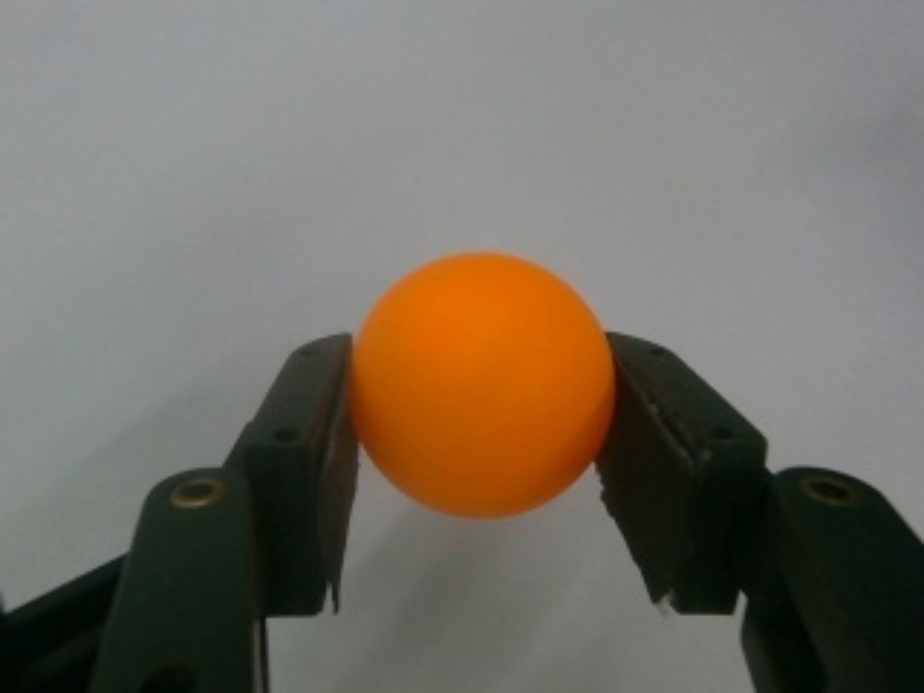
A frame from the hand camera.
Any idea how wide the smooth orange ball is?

approximately 35 mm

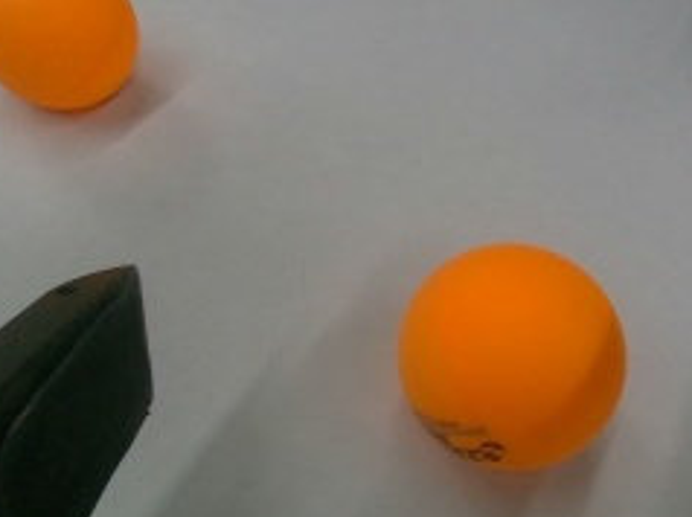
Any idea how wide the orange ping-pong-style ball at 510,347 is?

approximately 37 mm

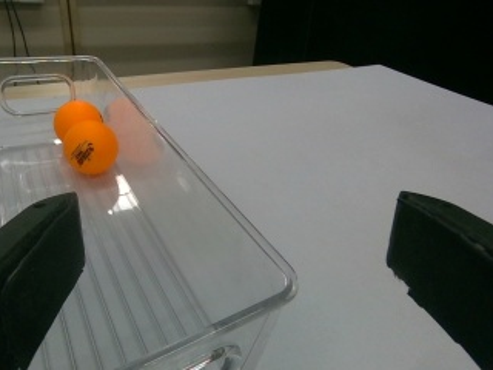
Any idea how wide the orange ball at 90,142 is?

approximately 40 mm

